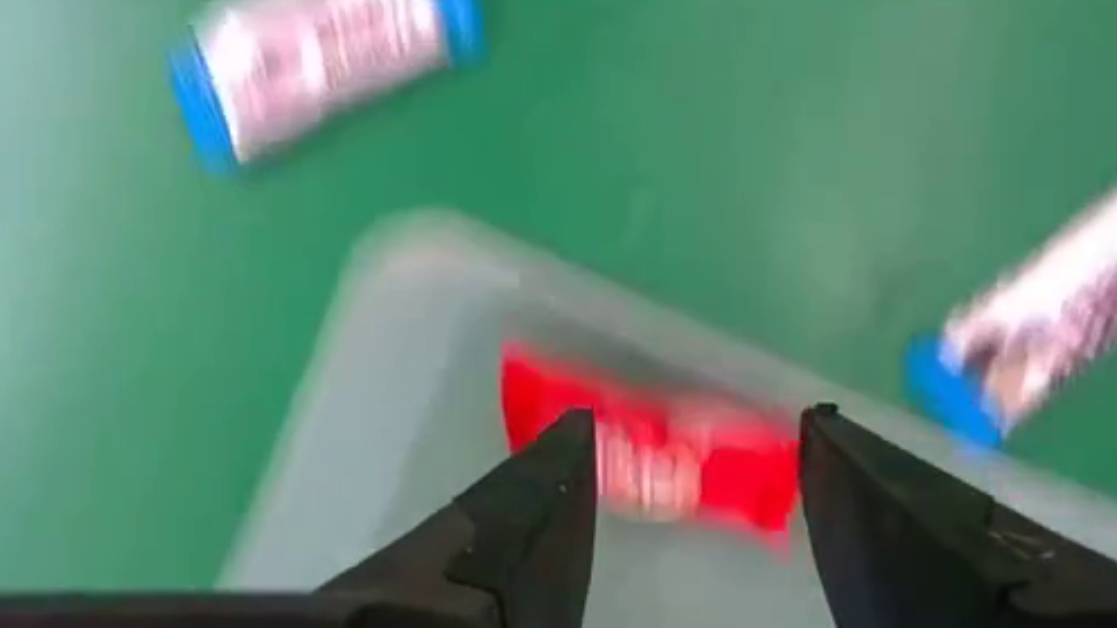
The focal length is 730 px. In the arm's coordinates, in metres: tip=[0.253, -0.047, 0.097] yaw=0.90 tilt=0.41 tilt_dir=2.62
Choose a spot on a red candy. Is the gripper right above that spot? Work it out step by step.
Red candy: at (660, 461)
Spot straight below the gripper: (693, 400)
Gap right in the image: about -0.009 m
Gap up in the image: about -0.014 m
Image right, in the arm's axes = (cos(yaw), sin(yaw)) = (cos(0.90), sin(0.90)) = (0.622, 0.783)
Image up, in the arm's axes = (-sin(yaw), cos(yaw)) = (-0.783, 0.622)
Move = gap right * image right + gap up * image up = -0.009 * (0.622, 0.783) + (-0.014) * (-0.783, 0.622) = (0.005, -0.016) m
Goal = tip + move = (0.253, -0.047) + (0.005, -0.016) = (0.258, -0.063) m
Length of the move = sqrt(0.005^2 + (-0.016)^2) = 0.017 m
Lined up (within 0.02 m)? 0.017 < 0.02, so yes
